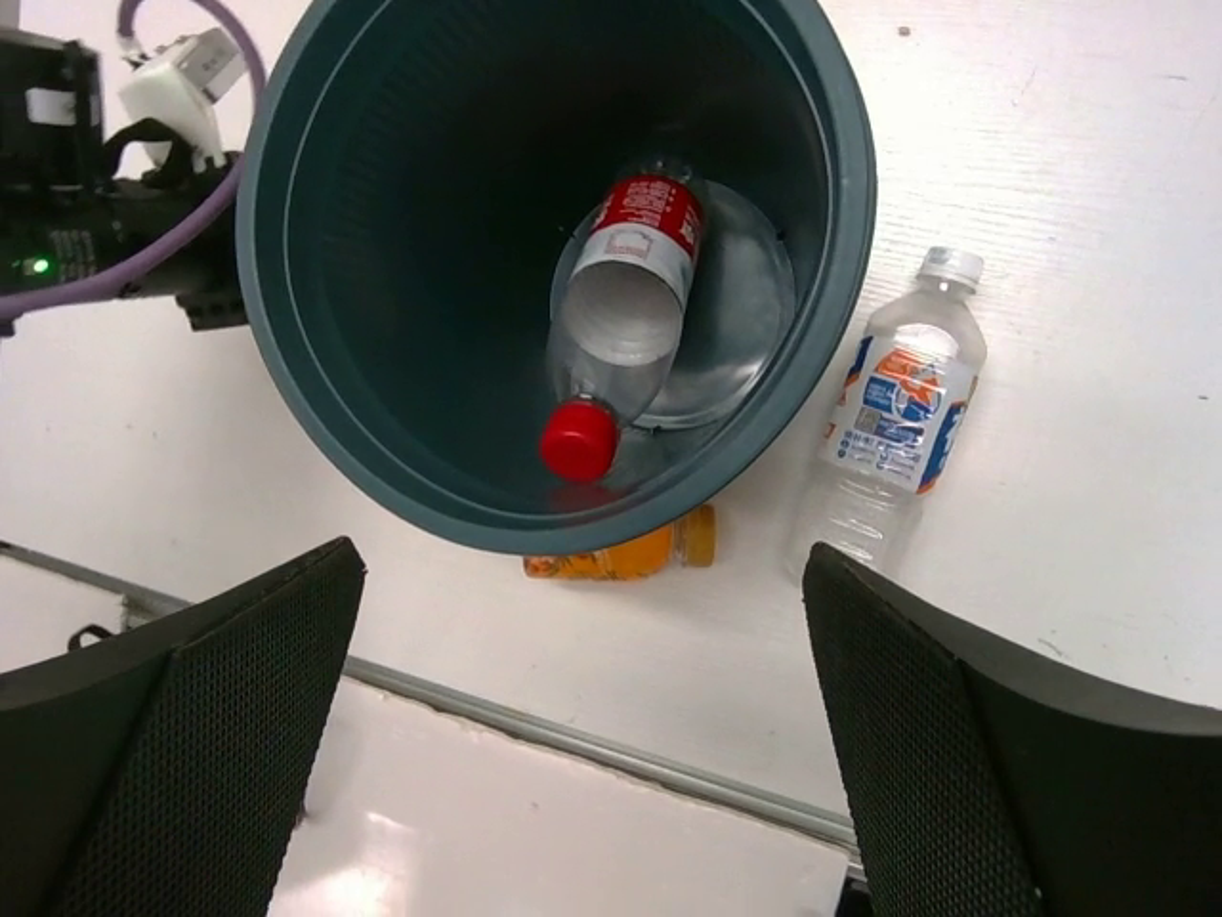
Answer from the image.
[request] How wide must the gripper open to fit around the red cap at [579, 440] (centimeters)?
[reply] About 3.1 centimeters across.
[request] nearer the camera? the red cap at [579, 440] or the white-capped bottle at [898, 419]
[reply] Closer: the red cap
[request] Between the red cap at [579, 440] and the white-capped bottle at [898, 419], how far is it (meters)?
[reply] Roughly 0.186 meters in a straight line.
